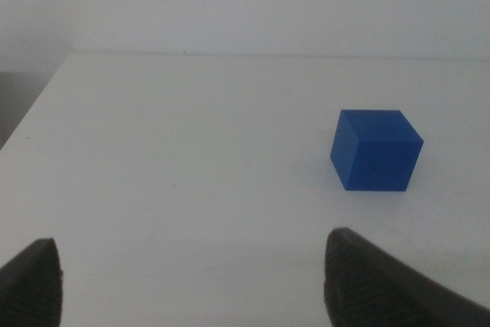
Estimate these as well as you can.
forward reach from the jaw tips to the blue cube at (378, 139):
21.1 centimeters
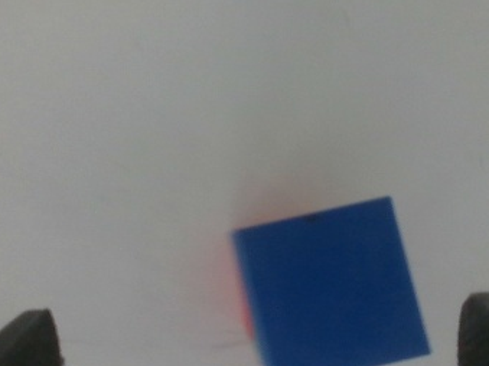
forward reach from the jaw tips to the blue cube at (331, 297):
9.1 centimeters
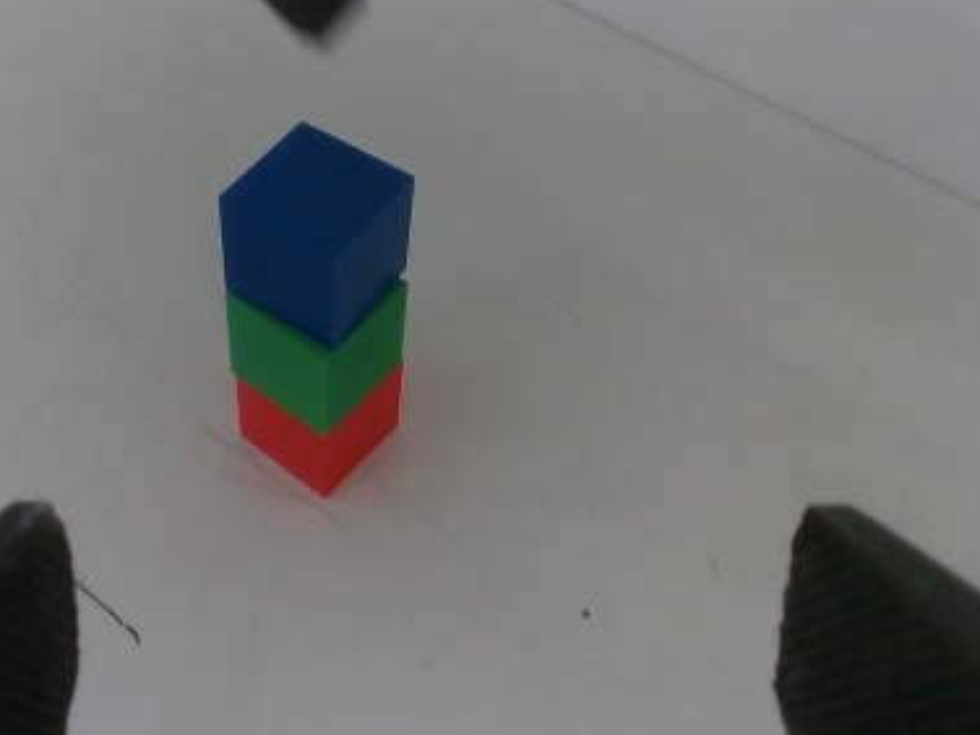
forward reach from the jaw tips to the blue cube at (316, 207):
29.1 centimeters
